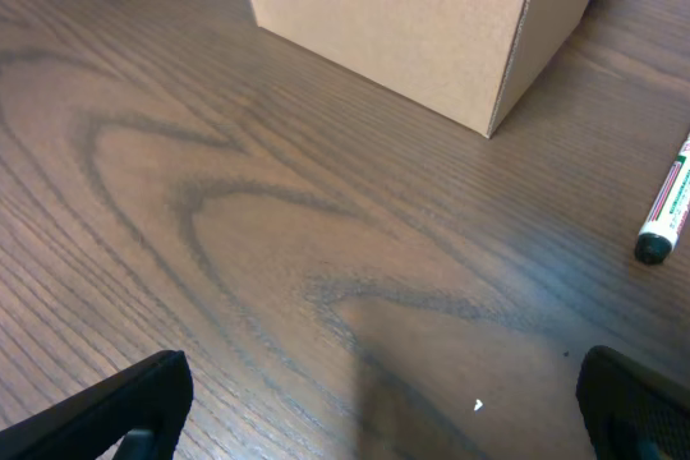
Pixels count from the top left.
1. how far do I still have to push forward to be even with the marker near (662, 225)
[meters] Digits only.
0.105
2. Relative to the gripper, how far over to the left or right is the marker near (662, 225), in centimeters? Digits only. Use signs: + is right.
+13.2
